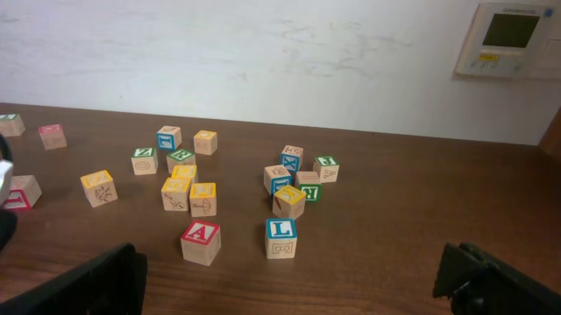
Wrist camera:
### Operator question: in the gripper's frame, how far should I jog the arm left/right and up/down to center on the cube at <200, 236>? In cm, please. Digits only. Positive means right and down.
(-7.9, 12.1)

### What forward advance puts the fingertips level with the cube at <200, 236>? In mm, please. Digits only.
154

